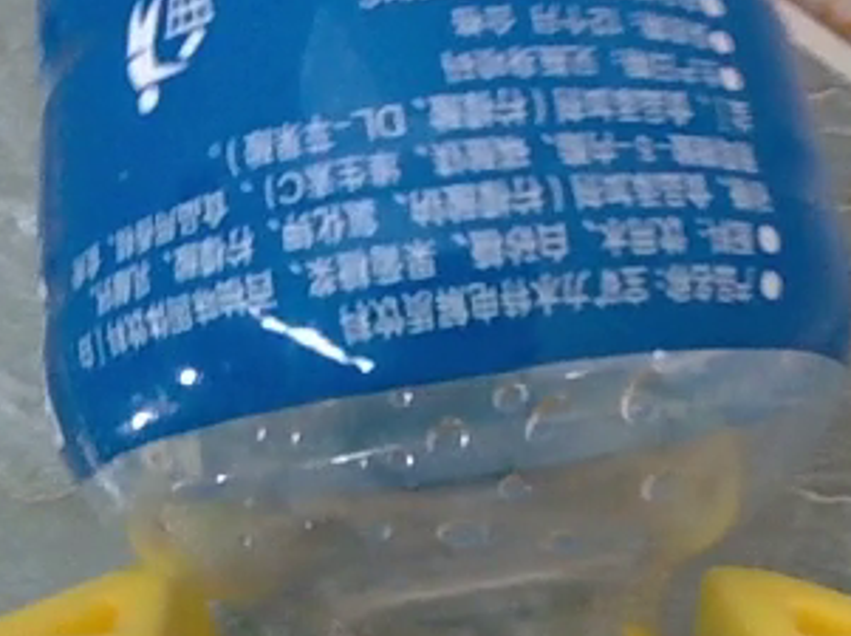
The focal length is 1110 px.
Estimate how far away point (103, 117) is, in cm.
7.6
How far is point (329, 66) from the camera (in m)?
0.070
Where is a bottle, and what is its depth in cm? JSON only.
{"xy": [448, 286], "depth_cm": 6.6}
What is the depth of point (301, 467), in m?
0.067
